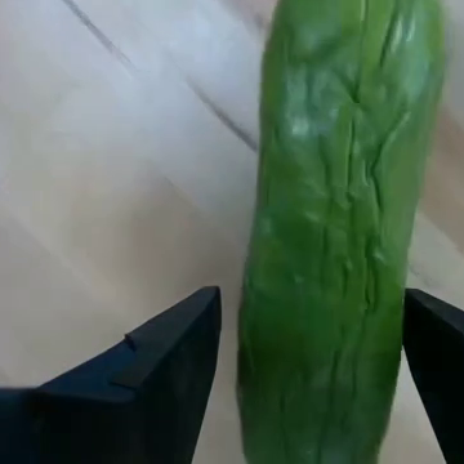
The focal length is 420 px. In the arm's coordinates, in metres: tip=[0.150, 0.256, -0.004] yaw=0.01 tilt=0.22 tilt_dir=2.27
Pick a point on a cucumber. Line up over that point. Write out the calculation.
Cucumber: at (342, 232)
Going straight down, the gripper lands at: (318, 308)
Error right in the image ≈ 0.005 m
Error up in the image ≈ 0.024 m
Image right, in the arm's axes = (cos(yaw), sin(yaw)) = (cos(0.01), sin(0.01)) = (1.000, 0.010)
Image up, in the arm's axes = (-sin(yaw), cos(yaw)) = (-0.010, 1.000)
Move = error right × image right + error up × image up = 0.005 × (1.000, 0.010) + 0.024 × (-0.010, 1.000) = (0.005, 0.024) m
New position = tip + move = (0.150, 0.256) + (0.005, 0.024) = (0.155, 0.280) m
Length of the move = √(0.005² + 0.024²) = 0.025 m
Lined up already (within 0.02 m)? 0.025 ≥ 0.02, so no
